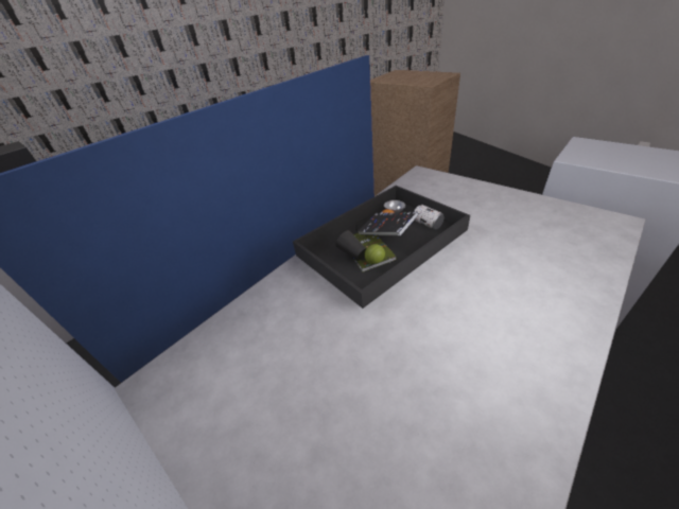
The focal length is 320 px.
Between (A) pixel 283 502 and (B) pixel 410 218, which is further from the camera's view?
(B) pixel 410 218

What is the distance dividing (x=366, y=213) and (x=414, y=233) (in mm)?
249

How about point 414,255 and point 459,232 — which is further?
point 459,232

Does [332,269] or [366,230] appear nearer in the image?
[332,269]

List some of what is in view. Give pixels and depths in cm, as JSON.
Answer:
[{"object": "book", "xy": [388, 224], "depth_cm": 125.3}, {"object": "can", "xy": [429, 217], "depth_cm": 131.4}, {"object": "cup", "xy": [350, 245], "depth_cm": 119.0}]

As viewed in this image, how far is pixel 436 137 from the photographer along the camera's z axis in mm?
2210

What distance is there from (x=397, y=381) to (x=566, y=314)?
1.849 feet

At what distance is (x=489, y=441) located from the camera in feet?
2.375

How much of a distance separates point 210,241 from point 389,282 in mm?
779

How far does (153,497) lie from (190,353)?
48.8 centimetres

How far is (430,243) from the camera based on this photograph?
1.168m

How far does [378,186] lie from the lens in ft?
8.740

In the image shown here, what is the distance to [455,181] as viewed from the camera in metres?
1.647

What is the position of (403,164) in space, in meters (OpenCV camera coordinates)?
(0.479, -0.669, 2.380)

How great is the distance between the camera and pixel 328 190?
1.813 m

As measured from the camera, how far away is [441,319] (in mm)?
994

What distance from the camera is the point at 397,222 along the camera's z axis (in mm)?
1238

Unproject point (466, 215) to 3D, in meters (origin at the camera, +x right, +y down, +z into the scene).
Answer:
(0.508, -0.155, 1.278)
